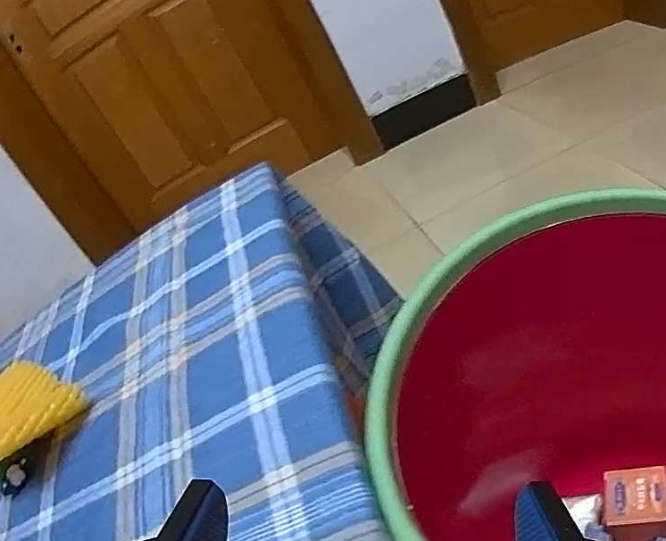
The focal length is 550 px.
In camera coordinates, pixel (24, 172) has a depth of 1453 millimetres.
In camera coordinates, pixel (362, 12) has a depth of 1496 millimetres.
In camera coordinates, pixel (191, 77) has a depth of 1683 millimetres.
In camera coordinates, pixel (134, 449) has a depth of 262 millimetres.
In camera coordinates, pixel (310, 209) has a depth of 495 millimetres.
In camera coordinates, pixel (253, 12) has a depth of 1616 millimetres.
